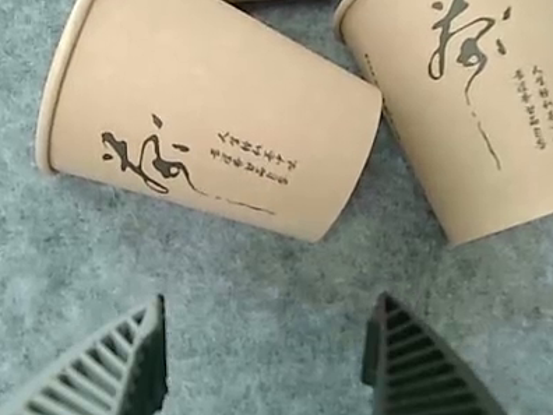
[request] checking depth order, point column 306, row 197 or point column 349, row 38 nearer the camera?
[reply] Point column 306, row 197
[request] Order point column 384, row 377 and point column 312, row 87 by distance to the camera: which is closest?
[reply] Point column 384, row 377
[request] Estimate the distance between the camera and point column 352, row 271.
[reply] 8.0 inches
[request] Depth of point column 429, row 57 from the viewer?
[reply] 7.0 inches
[request] Tell me how far it is between point column 349, row 38 and point column 312, row 87.
[reply] 1.7 inches
[request] How far apart, point to point, are point column 78, row 215 and point column 429, row 57?
[reply] 4.6 inches
